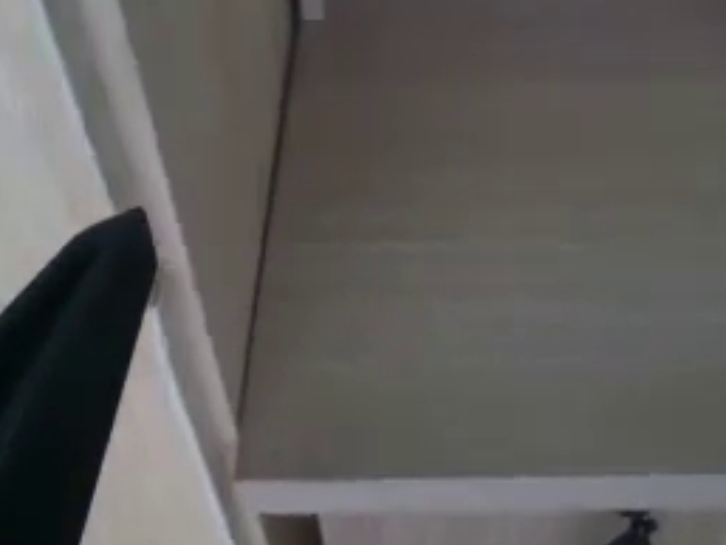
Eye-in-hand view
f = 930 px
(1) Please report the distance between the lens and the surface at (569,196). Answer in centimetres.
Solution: 49.2 centimetres
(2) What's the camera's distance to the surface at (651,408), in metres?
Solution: 0.406 metres
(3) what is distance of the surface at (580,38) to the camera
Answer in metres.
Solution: 0.583 metres
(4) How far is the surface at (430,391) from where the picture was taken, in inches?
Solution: 16.5 inches
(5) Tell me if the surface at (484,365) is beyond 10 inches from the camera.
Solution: yes
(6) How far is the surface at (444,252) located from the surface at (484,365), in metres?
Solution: 0.071 metres
